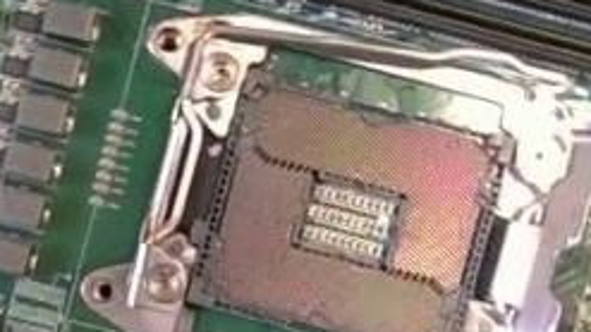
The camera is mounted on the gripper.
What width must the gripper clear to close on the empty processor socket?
5.8 cm.
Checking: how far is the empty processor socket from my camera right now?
20.3 cm.
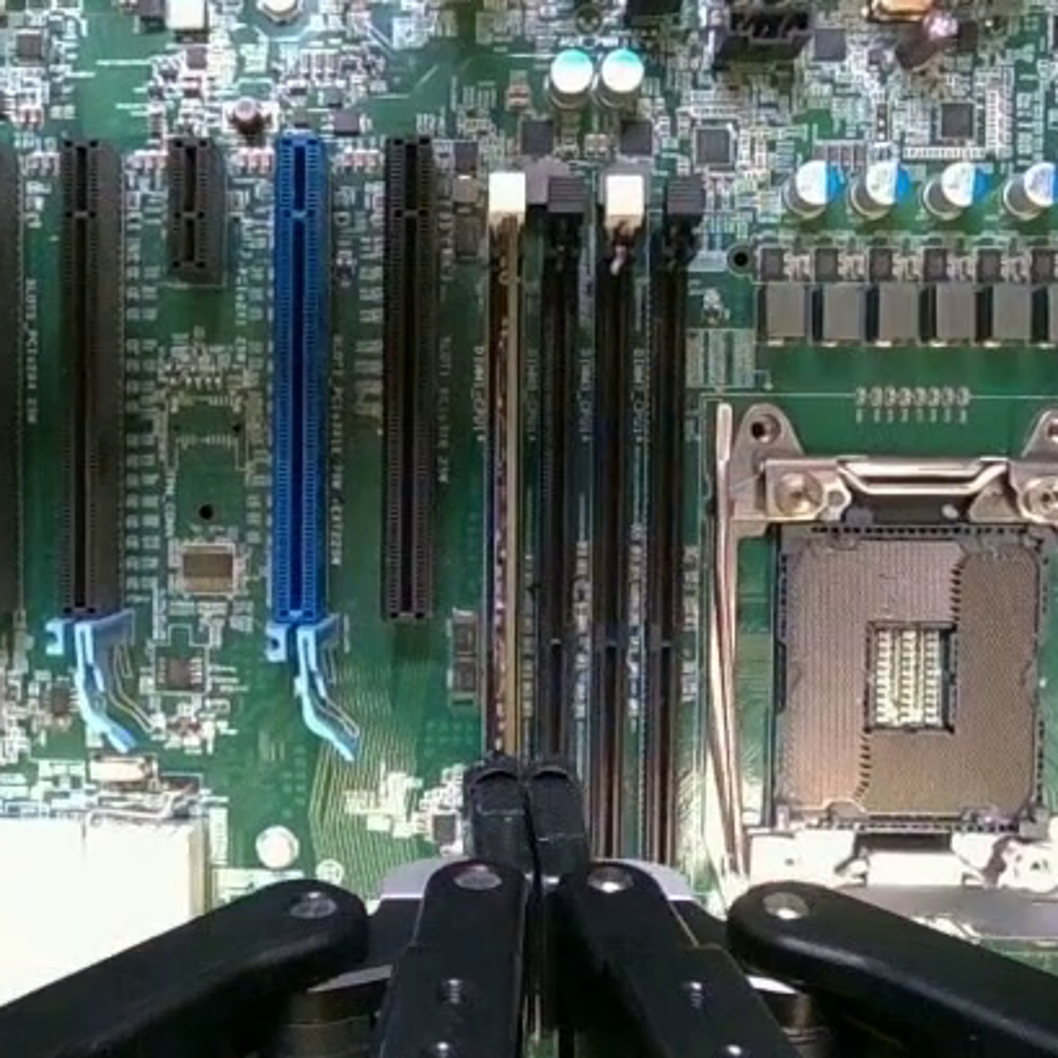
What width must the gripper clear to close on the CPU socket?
4.8 cm.
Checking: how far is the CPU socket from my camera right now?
19.3 cm.
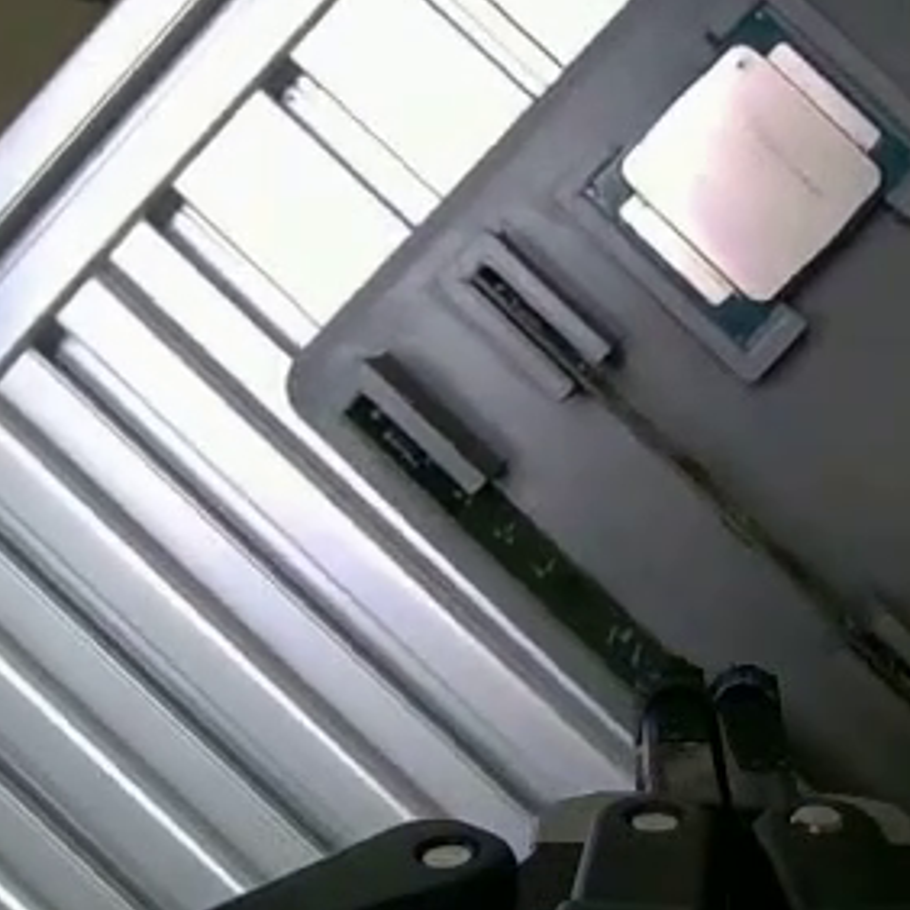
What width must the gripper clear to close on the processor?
4.4 cm.
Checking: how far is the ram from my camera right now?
26.3 cm.
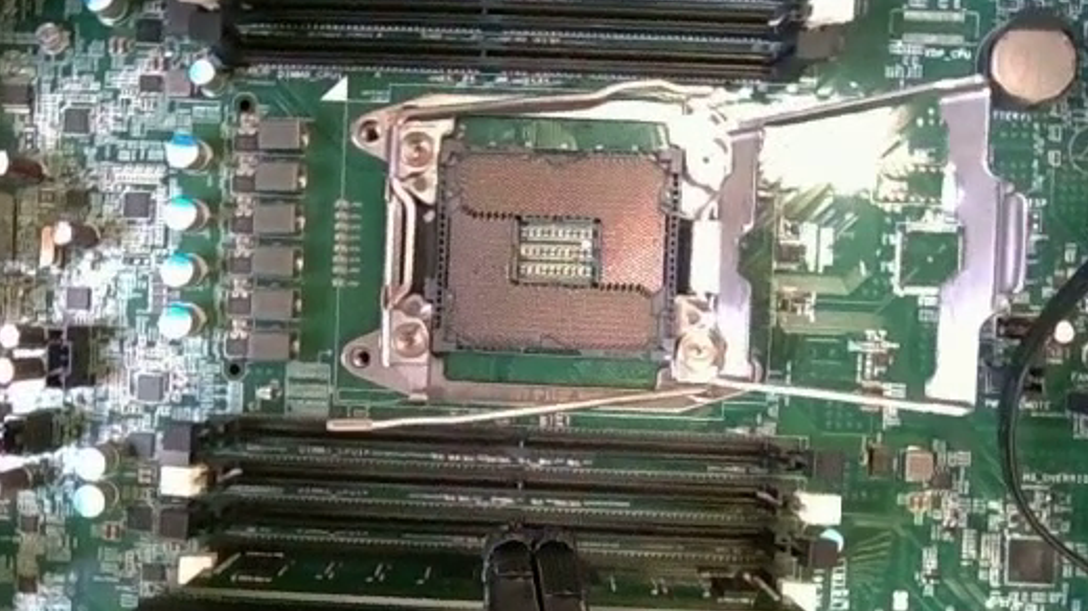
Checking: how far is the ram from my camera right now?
19.7 cm.
